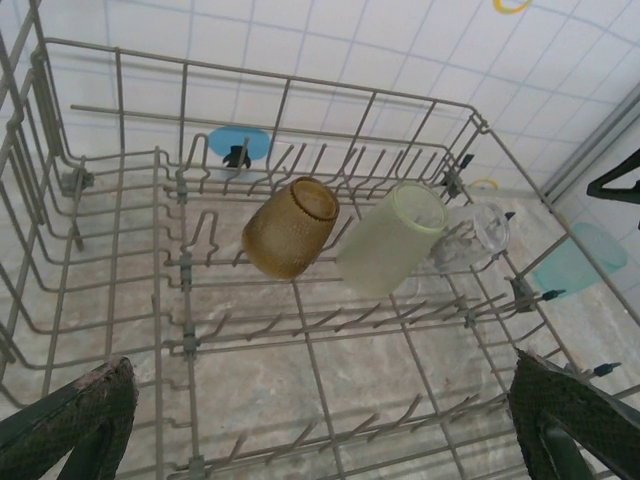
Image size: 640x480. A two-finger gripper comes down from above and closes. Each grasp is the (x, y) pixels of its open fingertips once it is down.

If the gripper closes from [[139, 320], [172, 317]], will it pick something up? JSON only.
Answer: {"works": true}

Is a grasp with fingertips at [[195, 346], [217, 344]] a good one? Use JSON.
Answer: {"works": false, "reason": "misses"}

